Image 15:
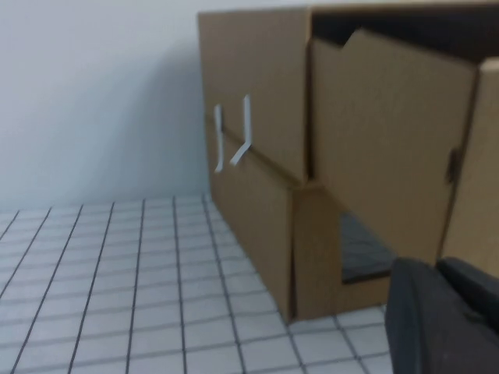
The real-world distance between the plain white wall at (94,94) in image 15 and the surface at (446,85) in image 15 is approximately 60.3 cm.
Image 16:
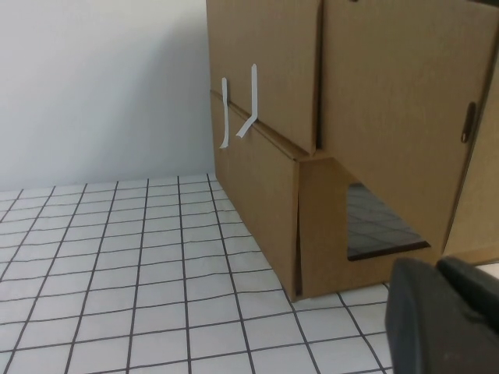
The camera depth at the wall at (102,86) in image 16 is 73.7 cm.
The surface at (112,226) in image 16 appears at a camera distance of 65.7 cm.
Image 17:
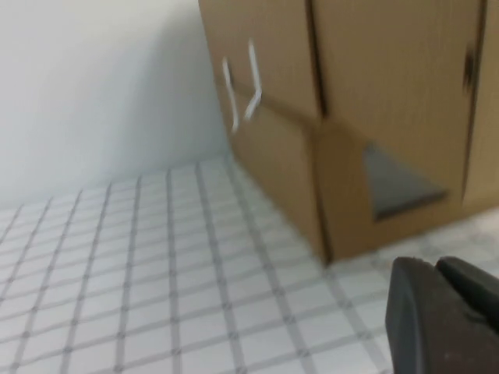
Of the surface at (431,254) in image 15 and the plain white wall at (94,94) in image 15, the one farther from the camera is the plain white wall at (94,94) in image 15.
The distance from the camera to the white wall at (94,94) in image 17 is 74.1 cm.
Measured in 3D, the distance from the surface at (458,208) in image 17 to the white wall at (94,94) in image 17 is 54.6 cm.
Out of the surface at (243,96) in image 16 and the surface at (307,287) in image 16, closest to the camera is the surface at (307,287) in image 16.
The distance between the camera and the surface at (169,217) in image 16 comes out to 67.6 cm.
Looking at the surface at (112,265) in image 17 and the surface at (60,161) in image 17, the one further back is the surface at (60,161) in image 17.
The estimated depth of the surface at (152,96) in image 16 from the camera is 75.7 cm.
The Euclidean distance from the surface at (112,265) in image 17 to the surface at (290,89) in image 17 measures 28.1 cm.
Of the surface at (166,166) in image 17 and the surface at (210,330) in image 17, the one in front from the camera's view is the surface at (210,330) in image 17.
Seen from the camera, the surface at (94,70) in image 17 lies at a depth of 72.5 cm.
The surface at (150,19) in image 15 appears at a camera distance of 70.2 cm.
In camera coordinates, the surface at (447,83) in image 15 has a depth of 24.3 cm.
